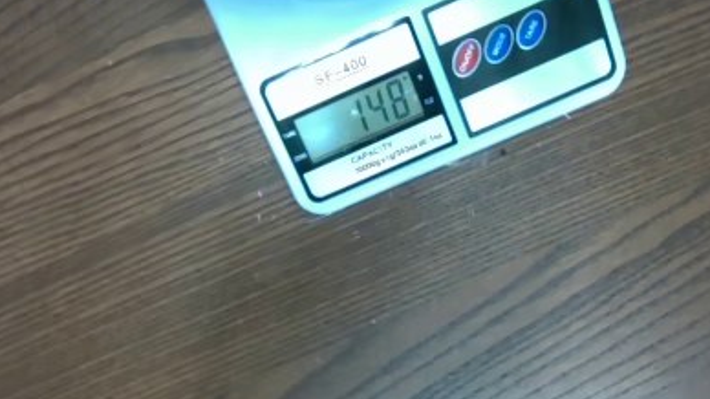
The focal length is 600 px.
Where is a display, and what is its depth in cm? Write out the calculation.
Location: (381, 107)
Opposite edges: (303, 140), (416, 93)
Apparent size = √((416 − 303)² + (140 − 93)²) = 122 px
True size ≈ 5.2 cm
Distance from the camera = focal length × true size ÷ apparent size = 600 × 5.2 ÷ 122 = 25.6 cm
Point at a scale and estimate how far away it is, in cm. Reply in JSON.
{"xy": [418, 28], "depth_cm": 24.4}
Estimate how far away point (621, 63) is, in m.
0.252
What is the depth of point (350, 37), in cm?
24.4
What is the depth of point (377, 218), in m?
0.278
